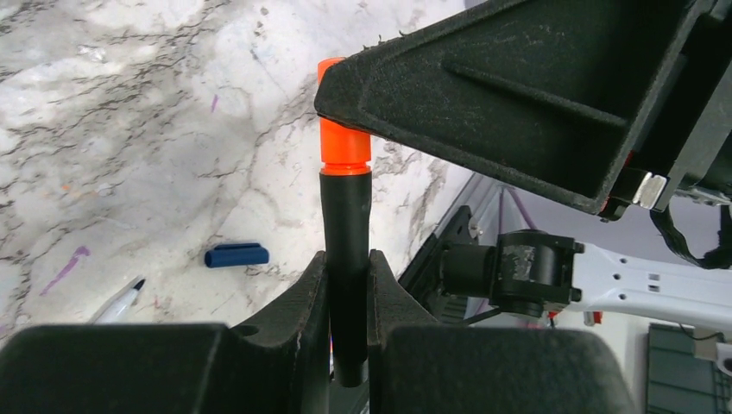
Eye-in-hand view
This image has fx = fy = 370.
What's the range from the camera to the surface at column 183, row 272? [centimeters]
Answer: ~22.1 cm
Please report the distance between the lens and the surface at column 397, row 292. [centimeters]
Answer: ~9.9 cm
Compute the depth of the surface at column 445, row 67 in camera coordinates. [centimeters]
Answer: ~10.1 cm
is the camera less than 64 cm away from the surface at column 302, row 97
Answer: yes
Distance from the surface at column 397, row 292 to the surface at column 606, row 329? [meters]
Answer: ~2.943 m
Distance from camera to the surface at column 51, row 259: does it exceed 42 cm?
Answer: no
